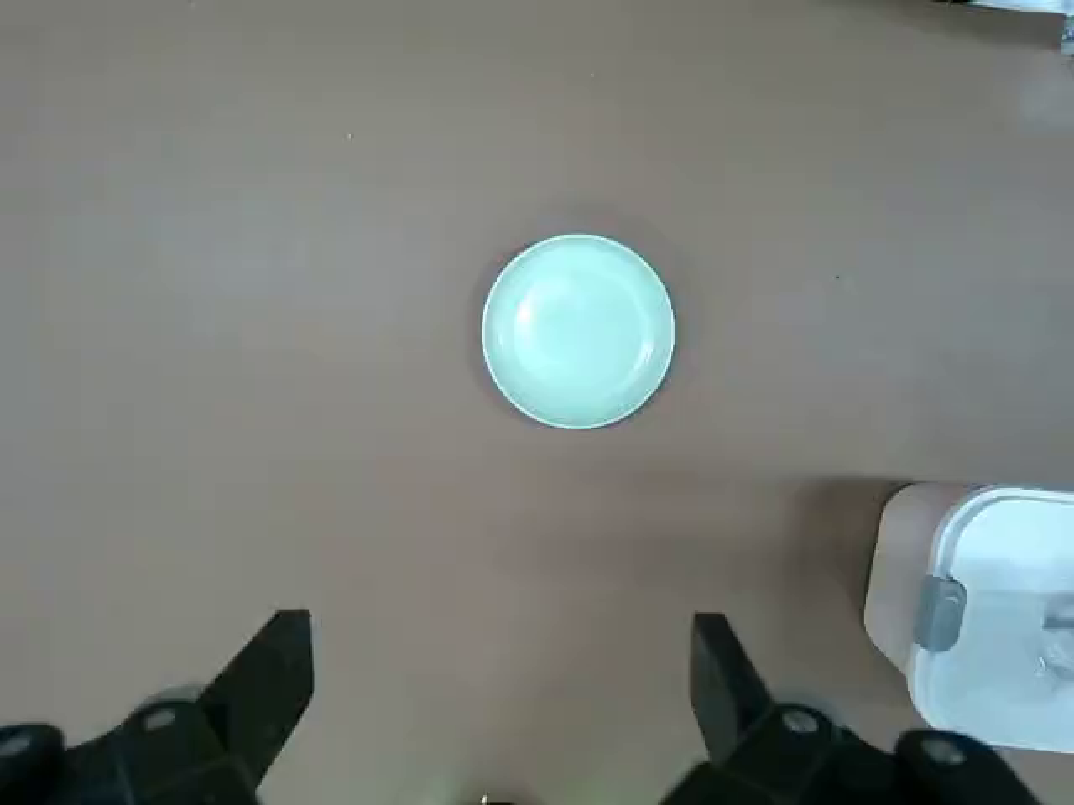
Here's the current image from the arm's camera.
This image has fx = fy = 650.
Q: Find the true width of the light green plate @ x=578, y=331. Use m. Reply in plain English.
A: The light green plate @ x=578, y=331 is roughly 0.198 metres across.
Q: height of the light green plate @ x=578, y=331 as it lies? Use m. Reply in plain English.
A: In this pose, the height of the light green plate @ x=578, y=331 is 0.021 metres.
